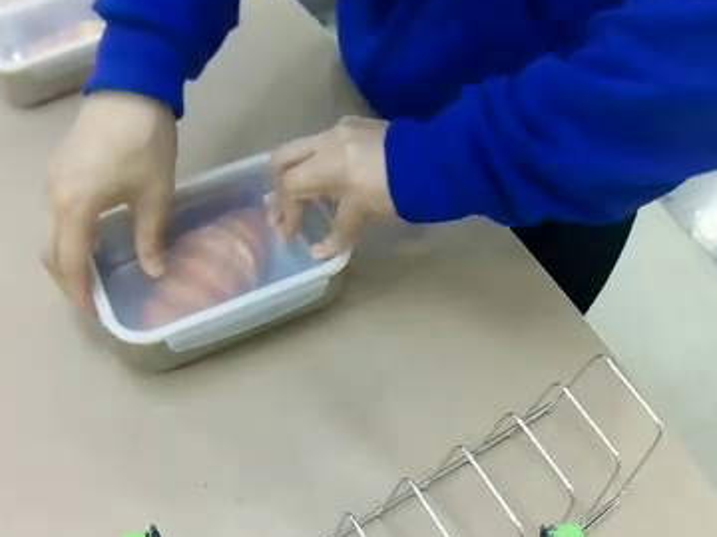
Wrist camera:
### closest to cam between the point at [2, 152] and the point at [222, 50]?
The point at [2, 152]

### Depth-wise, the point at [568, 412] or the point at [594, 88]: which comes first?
The point at [594, 88]

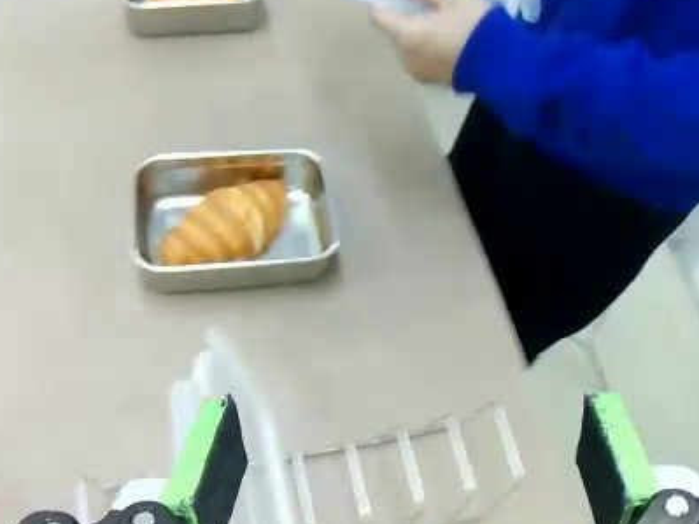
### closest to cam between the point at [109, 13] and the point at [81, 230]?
The point at [81, 230]

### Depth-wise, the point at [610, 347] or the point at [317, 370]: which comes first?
The point at [317, 370]

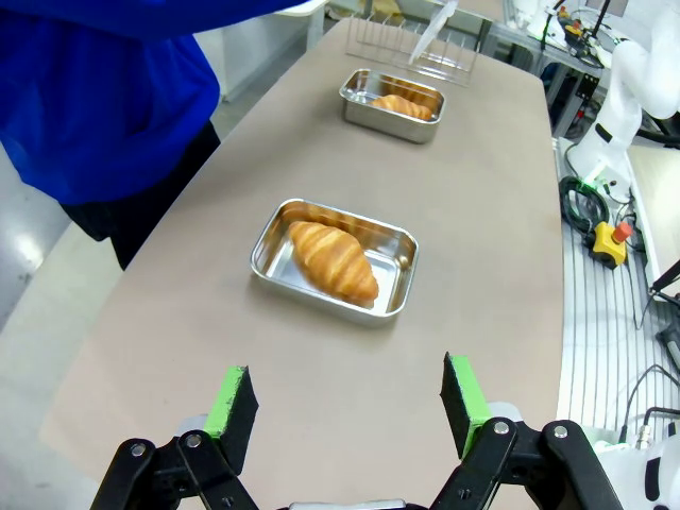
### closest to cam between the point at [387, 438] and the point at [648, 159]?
The point at [387, 438]

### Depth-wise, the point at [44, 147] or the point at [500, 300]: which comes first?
The point at [44, 147]

